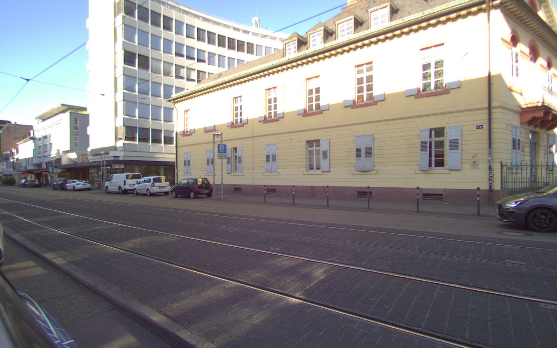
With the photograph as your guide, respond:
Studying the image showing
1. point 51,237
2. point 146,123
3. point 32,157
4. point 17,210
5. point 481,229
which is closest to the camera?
point 51,237

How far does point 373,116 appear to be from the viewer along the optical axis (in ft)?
53.1

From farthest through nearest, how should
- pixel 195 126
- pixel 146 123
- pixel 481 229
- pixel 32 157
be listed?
pixel 32 157 > pixel 146 123 > pixel 195 126 > pixel 481 229

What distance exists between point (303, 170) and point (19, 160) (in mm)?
87303

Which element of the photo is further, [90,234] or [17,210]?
[17,210]

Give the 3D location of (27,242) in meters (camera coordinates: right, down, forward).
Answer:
(-5.48, 1.50, 6.43)

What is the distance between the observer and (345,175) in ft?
56.7

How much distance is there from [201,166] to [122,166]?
15763mm

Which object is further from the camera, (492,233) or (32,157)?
(32,157)

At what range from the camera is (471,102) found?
1331 cm

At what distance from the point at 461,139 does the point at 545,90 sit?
296 inches

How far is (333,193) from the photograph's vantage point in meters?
17.8

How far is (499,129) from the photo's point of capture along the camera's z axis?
12662mm

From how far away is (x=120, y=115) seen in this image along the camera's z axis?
1484 inches

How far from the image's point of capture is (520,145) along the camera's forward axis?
13.8 meters

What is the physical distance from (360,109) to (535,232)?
428 inches

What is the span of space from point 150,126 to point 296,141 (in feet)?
91.3

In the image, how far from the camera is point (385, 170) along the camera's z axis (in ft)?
51.8

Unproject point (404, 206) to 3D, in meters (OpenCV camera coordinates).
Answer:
(5.94, 1.49, 13.18)

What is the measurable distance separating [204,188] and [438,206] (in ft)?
47.7

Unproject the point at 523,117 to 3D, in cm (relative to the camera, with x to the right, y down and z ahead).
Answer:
(1197, -260, 1391)

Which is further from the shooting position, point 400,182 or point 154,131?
point 154,131

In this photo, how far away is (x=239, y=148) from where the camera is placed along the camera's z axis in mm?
23006
